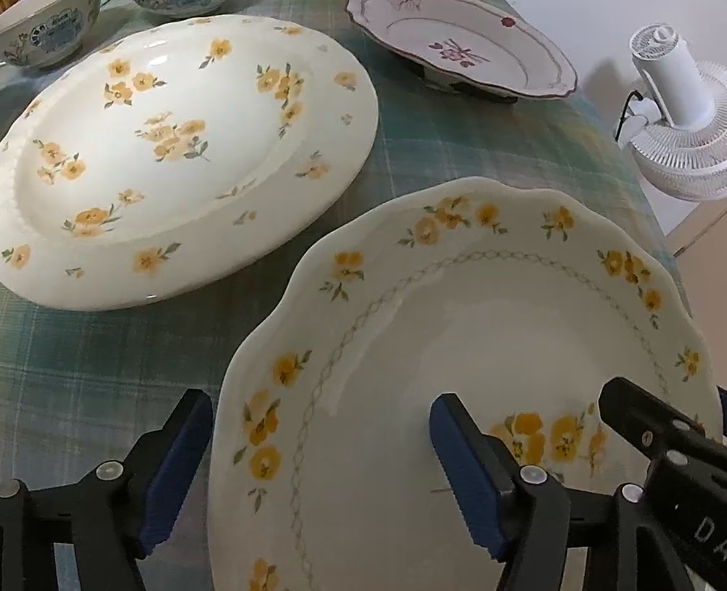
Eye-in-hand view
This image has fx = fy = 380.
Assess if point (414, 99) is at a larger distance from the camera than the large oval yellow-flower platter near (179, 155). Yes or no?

yes

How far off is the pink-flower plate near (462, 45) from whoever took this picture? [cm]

25.0 centimetres

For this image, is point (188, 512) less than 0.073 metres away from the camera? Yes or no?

no

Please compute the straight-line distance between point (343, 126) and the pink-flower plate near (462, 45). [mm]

194 millimetres

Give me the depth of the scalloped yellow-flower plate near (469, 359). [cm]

13.6 centimetres

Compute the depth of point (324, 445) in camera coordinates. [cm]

11.0 centimetres

